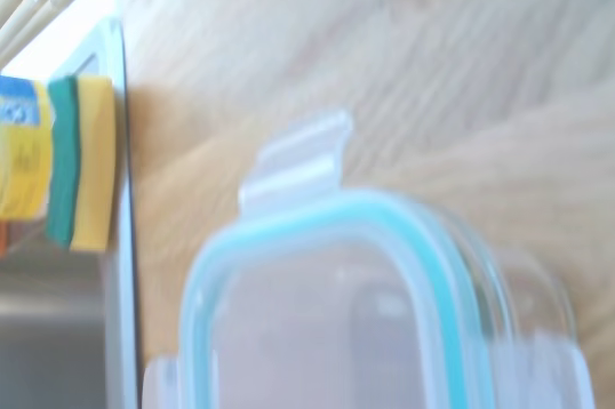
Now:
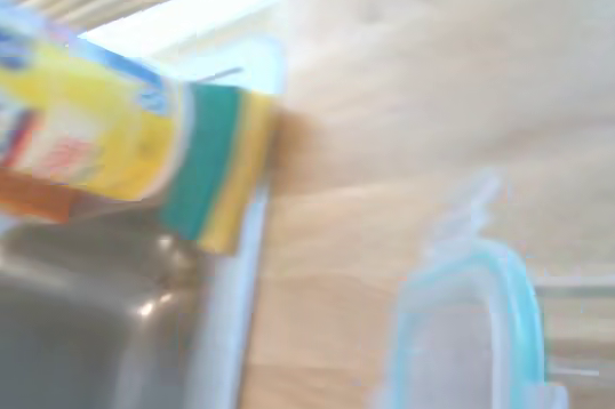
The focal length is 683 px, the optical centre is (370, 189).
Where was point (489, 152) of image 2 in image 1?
[291, 74]
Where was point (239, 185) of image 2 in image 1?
[101, 175]
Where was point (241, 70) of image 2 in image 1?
[95, 55]
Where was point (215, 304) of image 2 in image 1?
[109, 302]
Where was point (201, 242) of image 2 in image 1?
[73, 244]
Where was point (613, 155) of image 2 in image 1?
[389, 43]
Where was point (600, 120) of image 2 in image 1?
[373, 6]
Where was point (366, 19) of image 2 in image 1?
out of view
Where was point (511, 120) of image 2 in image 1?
[303, 33]
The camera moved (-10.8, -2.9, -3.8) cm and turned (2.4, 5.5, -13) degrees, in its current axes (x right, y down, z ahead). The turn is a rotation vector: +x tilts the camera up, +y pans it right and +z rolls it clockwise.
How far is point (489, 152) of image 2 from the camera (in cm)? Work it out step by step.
Match in image 1: (291, 74)
Lens distortion: small
Corrected for the turn = (291, 74) rotated by (-2.4, -5.5, 13) degrees = (250, 79)
Disparity in x = 250 − 489 = -239 px
Pixels from centre = 250 − 370 = -120 px
Depth = (focal length × move right − pixels from centre × move ahead) / disparity = (683 × (-10.8) − (-120) × (-3.8)) / (-239) = (-7376.4 − 456) / (-239) = -7832.4 / (-239) = 32.8 cm
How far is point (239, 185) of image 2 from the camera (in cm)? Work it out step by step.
Match in image 1: (101, 175)
Lens distortion: small
Corrected for the turn = (101, 175) rotated by (-2.4, -5.5, 13) degrees = (31, 133)
Disparity in x = 31 − 239 = -208 px
Pixels from centre = 31 − 370 = -339 px
Depth = (focal length × move right − pixels from centre × move ahead) / disparity = (683 × (-10.8) − (-339) × (-3.8)) / (-208) = (-7376.4 − 1288.2) / (-208) = -8664.6 / (-208) = 41.7 cm
